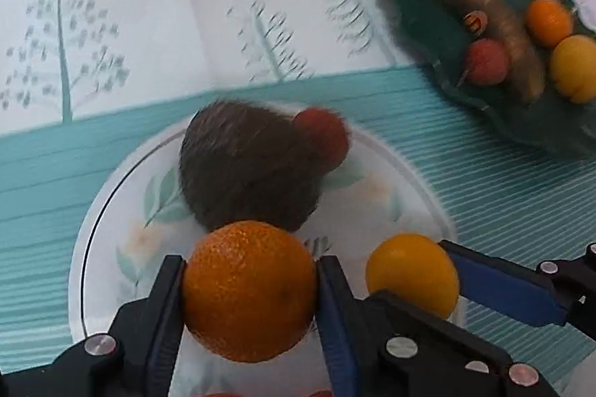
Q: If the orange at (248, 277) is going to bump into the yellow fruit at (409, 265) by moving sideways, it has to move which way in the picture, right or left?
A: right
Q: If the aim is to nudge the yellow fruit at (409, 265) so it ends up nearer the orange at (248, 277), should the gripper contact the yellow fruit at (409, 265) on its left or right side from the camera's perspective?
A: right
